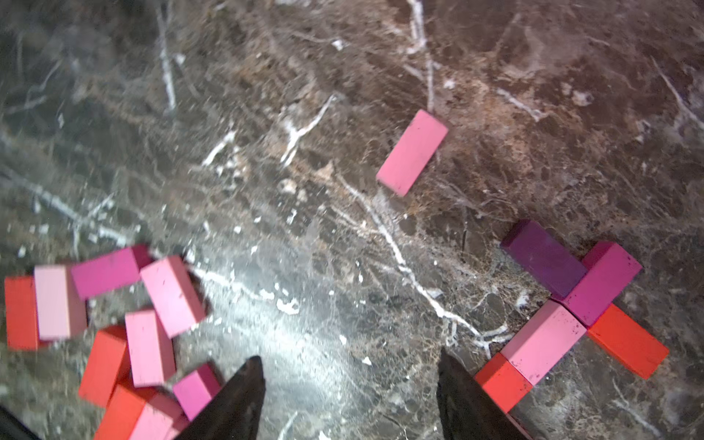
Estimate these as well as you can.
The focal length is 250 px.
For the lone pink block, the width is 2.8 centimeters.
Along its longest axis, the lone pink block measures 6.4 centimeters.
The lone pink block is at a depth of 20.2 centimeters.
